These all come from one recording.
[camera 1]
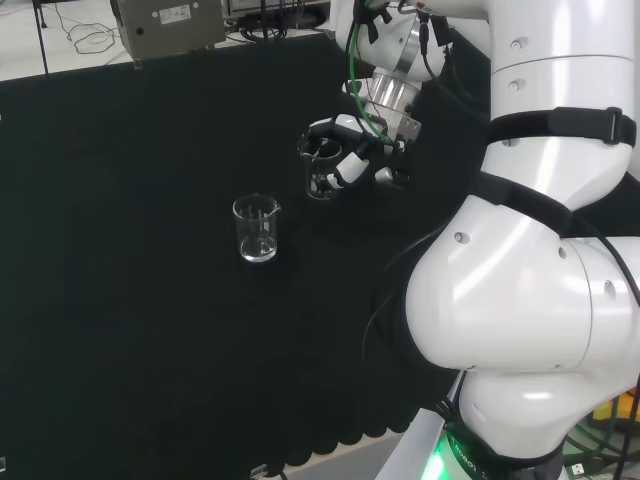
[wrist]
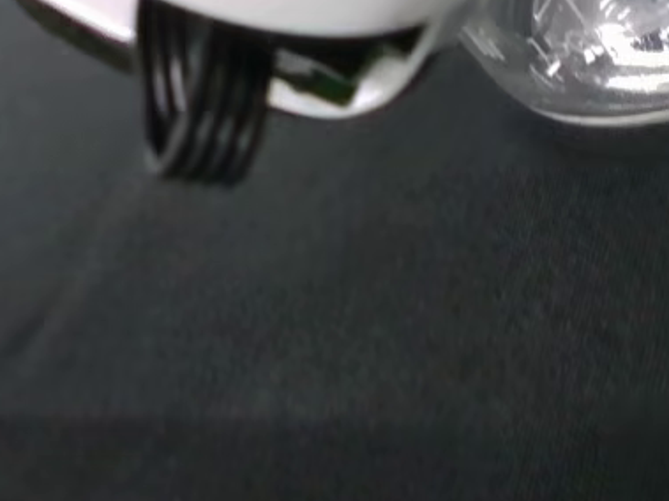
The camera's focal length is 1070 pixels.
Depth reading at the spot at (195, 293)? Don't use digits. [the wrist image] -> One hundred eighty-nine millimetres.
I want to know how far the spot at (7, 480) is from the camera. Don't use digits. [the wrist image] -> One hundred ninety-four millimetres.
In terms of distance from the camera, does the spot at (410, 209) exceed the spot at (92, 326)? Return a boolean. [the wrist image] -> False
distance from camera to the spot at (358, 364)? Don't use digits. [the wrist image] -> One hundred fifty-five millimetres.
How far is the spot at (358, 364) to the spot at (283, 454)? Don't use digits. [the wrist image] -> Seventeen millimetres.
